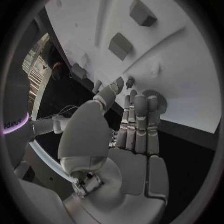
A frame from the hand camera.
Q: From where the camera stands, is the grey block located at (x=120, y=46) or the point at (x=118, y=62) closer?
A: Going with the grey block located at (x=120, y=46).
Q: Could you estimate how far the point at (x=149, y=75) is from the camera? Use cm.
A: 8.3 cm from the camera.
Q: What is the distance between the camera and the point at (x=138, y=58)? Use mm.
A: Estimated at 67 mm.
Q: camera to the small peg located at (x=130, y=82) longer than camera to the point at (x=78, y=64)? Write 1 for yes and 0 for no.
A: 0
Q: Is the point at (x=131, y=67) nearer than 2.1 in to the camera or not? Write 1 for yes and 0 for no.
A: 0
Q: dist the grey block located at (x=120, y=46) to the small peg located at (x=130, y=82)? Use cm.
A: 6.7 cm
